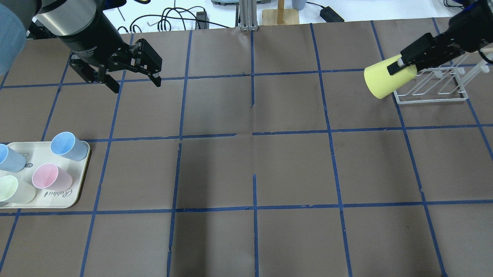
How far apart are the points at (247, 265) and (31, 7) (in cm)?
68.6
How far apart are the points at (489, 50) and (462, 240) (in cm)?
53.9
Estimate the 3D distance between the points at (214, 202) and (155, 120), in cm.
36.1
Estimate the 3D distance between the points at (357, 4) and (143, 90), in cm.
100.2
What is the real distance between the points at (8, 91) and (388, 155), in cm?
137.3
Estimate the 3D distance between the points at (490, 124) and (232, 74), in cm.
85.8
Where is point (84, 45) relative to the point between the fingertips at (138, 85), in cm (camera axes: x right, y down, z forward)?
-1.8, -2.9, -15.0
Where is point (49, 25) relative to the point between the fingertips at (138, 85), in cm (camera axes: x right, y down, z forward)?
-4.3, -4.5, -18.6
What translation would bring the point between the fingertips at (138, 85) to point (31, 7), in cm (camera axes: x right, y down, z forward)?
-1.0, -3.4, -25.6
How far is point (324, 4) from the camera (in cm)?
121.6
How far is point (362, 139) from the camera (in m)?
0.857
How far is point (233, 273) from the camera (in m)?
0.716
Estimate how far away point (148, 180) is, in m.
0.837
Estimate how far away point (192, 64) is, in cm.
101.7
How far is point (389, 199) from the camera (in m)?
0.774
